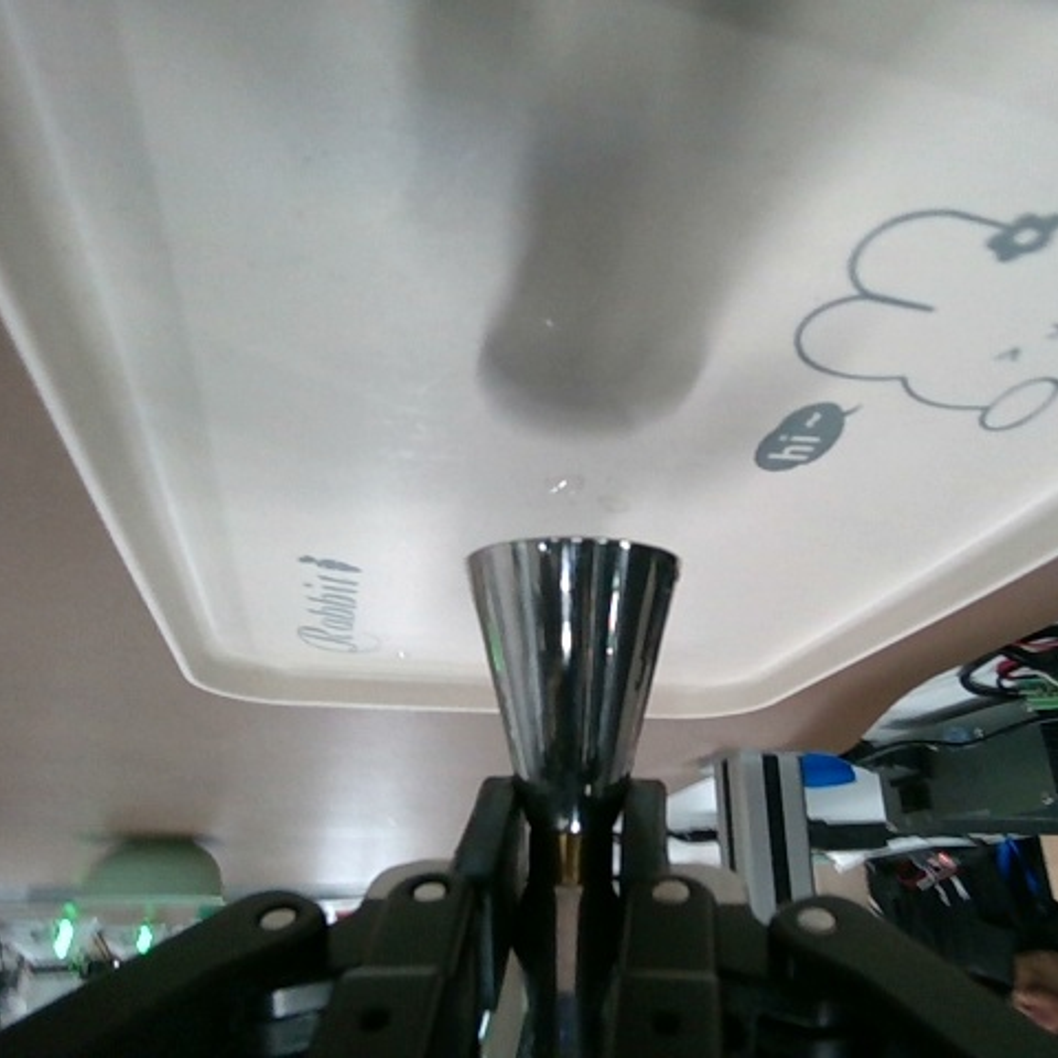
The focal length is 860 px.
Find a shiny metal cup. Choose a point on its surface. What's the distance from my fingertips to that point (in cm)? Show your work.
Where the fingertips would meet: pixel (570, 861), depth ≈ 16.4 cm
Shiny metal cup: pixel (569, 611), depth ≈ 14.3 cm
Ahead = object depth − fingertip depth = 14.3 − 16.4 = -2.1 cm
Right of the fingertips ≈ 0.1 cm
Down from the fingertips ≈ -5.0 cm
Straight-line distance = √(ahead² + right² + down²) = √((-2.1)² + 0.1² + (-5.0)²) = 5.4 cm
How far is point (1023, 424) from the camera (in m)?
0.183
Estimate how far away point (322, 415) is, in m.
0.168
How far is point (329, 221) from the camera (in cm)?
12.3
